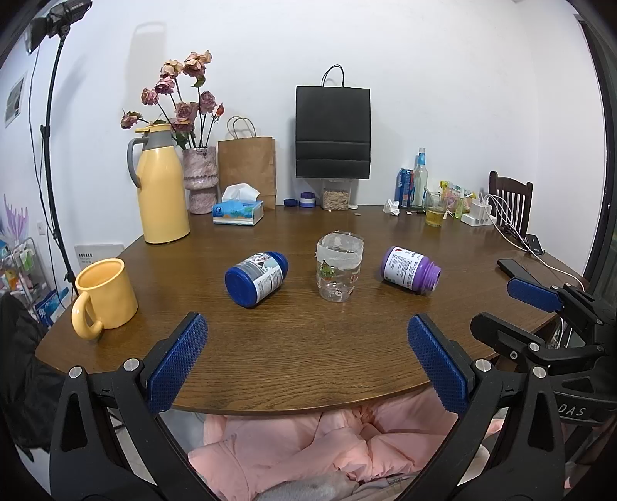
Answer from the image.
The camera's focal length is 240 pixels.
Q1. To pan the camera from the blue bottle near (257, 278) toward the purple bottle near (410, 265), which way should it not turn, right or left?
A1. left

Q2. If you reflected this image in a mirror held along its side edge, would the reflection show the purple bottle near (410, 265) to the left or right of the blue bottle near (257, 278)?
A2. left

